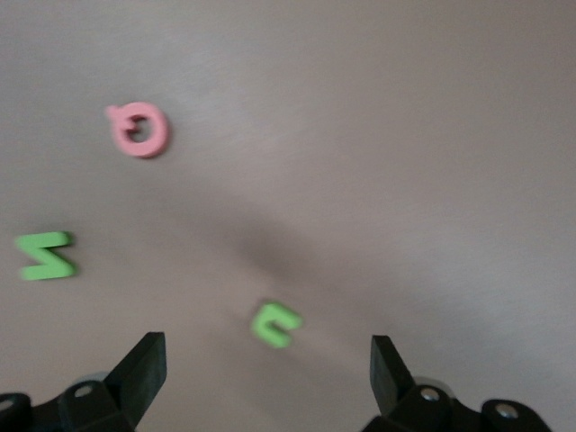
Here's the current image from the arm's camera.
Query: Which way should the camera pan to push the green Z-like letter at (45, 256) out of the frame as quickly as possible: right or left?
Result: Right.
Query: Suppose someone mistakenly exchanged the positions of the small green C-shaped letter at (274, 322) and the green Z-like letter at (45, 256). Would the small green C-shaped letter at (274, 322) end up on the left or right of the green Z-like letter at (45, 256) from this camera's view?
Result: Left.
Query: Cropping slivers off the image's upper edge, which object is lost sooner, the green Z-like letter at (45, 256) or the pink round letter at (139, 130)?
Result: The pink round letter.
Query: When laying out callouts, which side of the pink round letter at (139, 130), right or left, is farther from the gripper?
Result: Left.
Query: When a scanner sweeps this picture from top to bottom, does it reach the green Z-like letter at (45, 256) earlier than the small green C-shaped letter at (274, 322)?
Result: Yes.
